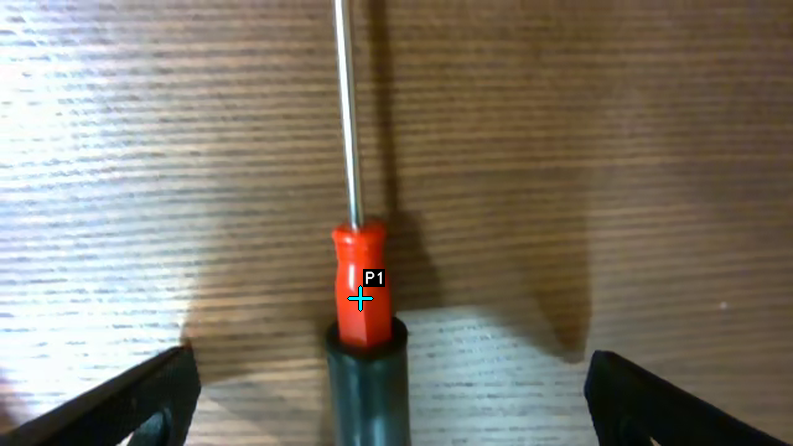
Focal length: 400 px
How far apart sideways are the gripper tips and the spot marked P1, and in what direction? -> Roughly 0.006 meters to the left.
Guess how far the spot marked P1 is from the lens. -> Looks like 0.078 meters.
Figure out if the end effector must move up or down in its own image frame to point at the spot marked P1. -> Head up to aim at the spot marked P1.
